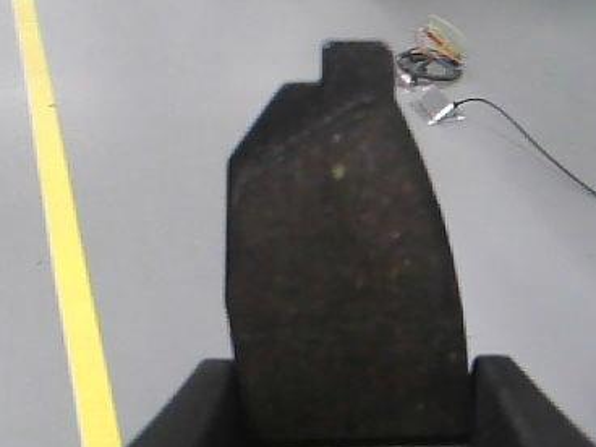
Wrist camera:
the spot at column 248, row 148 depth estimate ... 0.12 meters
depth reading for the spot at column 441, row 88 ... 2.26 meters
range the spot at column 248, row 148 to the spot at column 441, row 88 ... 2.22 meters
the spot at column 374, row 187 / the spot at column 522, row 21 distance ... 2.74 meters
camera-to-spot at column 522, row 21 distance ... 2.66 meters
depth to the spot at column 353, row 15 ... 2.56 meters
